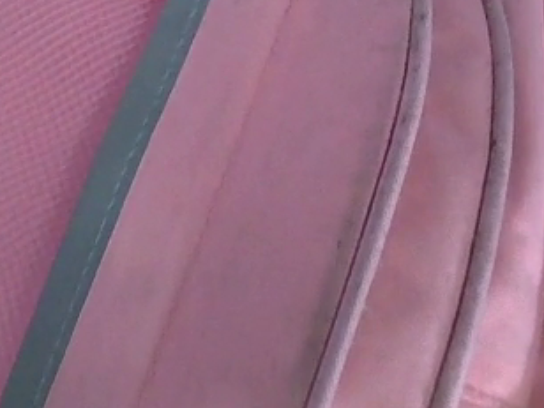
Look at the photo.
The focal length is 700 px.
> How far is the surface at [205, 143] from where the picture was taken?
Close to 0.149 m.
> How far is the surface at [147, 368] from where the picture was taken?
Close to 0.142 m.
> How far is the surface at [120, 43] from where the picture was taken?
Close to 0.156 m.
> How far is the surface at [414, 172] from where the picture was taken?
Close to 0.158 m.
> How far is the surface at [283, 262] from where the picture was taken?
Close to 0.147 m.
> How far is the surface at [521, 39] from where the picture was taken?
Close to 0.180 m.
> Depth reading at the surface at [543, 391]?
Close to 0.175 m.
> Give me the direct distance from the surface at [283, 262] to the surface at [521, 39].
approx 0.090 m
